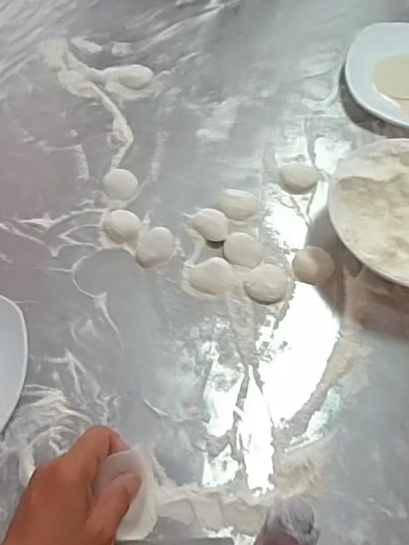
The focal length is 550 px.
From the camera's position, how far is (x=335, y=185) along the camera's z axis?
0.539 meters

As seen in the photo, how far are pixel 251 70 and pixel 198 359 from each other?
396 mm

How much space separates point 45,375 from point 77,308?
7.3cm

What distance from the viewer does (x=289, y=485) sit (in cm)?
43.2

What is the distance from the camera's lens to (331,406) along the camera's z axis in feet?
1.548

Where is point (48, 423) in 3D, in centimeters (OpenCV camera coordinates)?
(-13.2, 12.8, 44.5)

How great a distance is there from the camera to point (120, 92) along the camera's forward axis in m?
0.663

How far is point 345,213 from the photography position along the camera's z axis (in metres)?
0.536

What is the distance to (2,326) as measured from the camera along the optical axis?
47.1 centimetres

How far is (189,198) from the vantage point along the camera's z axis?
587 millimetres

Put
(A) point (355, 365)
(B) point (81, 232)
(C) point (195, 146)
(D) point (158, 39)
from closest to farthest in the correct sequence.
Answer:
(A) point (355, 365) → (B) point (81, 232) → (C) point (195, 146) → (D) point (158, 39)

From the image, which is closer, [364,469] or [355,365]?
[364,469]

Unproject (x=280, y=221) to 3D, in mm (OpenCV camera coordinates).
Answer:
(76, -50, 575)

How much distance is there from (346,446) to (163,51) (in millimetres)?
518

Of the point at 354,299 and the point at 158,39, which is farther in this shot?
the point at 158,39

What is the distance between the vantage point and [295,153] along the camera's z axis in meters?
0.629

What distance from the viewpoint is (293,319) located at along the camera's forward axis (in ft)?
1.701

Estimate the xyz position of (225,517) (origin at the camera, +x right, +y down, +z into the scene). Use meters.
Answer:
(0.016, 0.190, 0.416)

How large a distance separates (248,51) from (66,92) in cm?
23.6

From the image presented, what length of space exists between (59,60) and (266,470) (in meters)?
0.544

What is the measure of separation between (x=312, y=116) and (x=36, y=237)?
0.346 metres

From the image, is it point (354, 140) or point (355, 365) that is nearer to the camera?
point (355, 365)

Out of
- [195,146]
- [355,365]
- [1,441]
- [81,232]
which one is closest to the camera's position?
[1,441]
